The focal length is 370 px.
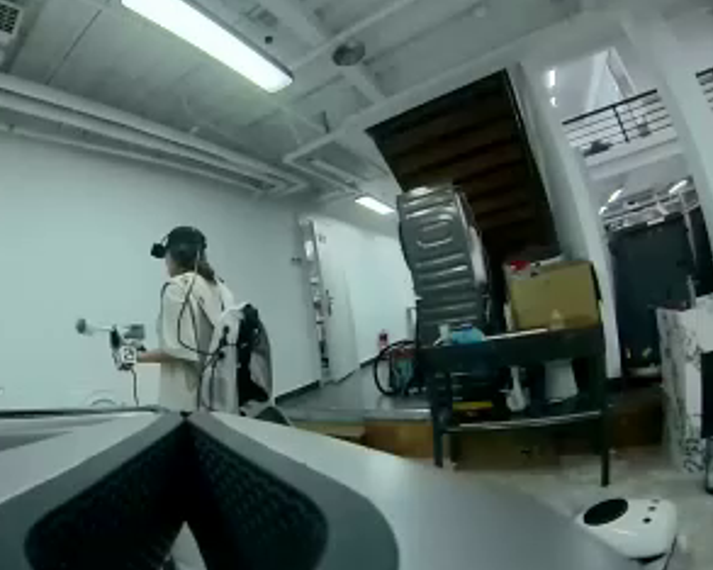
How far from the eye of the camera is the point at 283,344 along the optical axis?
3.95 metres

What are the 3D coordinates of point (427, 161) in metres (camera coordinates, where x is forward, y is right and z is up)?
(3.758, 0.748, 1.185)

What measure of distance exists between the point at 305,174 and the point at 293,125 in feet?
3.36

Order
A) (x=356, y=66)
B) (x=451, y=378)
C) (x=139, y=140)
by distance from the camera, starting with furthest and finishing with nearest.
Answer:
(x=451, y=378), (x=356, y=66), (x=139, y=140)

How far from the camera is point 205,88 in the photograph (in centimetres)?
234.6

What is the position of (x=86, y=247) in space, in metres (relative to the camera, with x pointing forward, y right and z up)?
(1.948, -1.731, 0.213)

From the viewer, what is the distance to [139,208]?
2415 millimetres

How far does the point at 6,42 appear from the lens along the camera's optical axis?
98.6 cm

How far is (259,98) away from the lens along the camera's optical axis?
2696 mm

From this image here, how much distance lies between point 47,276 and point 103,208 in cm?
68.3

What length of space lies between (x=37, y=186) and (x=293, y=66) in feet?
6.25

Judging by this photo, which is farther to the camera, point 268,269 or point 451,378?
point 268,269

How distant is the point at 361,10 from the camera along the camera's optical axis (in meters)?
2.11

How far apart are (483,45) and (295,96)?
158.1 centimetres

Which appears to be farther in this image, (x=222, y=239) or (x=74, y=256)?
(x=222, y=239)

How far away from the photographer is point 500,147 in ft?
12.37

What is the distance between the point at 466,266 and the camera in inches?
119.64
